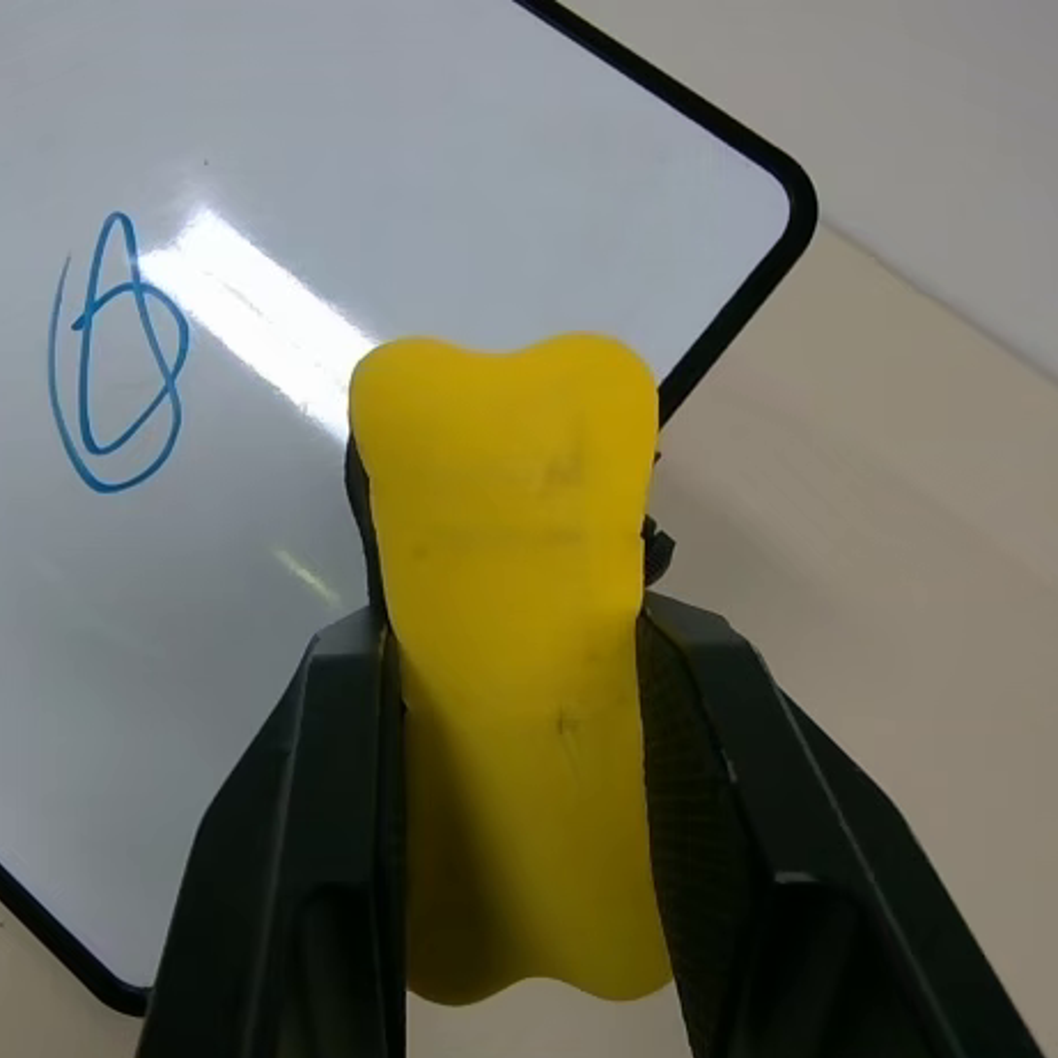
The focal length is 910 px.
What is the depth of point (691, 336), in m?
0.14
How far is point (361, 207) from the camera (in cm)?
15.4
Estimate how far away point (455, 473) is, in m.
0.09
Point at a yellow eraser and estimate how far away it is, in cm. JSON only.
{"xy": [522, 689], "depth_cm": 9.0}
